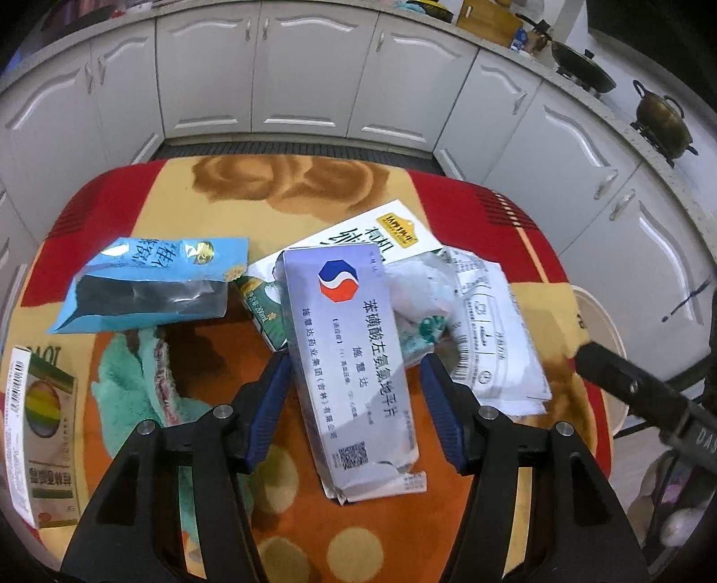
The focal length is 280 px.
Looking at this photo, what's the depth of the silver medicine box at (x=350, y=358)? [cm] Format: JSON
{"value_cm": 10.7}
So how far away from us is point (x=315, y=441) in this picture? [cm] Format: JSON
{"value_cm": 10.7}
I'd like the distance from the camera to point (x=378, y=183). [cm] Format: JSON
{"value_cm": 25.2}
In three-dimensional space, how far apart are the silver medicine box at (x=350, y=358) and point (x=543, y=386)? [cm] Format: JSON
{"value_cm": 12.2}
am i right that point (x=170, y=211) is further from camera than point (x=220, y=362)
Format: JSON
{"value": true}
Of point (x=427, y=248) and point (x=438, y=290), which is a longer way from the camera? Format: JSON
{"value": "point (x=427, y=248)"}
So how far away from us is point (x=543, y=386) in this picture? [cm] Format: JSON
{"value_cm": 13.1}
